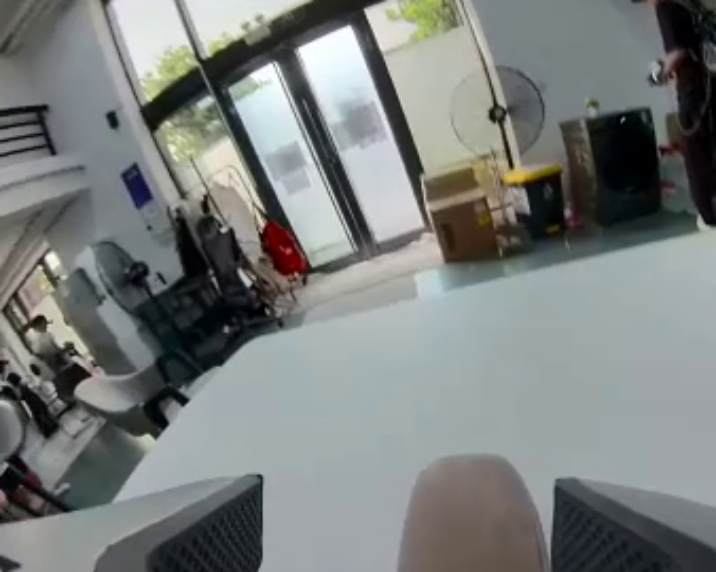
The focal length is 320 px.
Roughly how much farther back than the point at (x=445, y=204) is the point at (x=206, y=164)? (in m)
1.02
Quick one: depth of the white desk at (x=691, y=388)? (in m)
It may not be in the frame, in which case answer not visible.
0.16
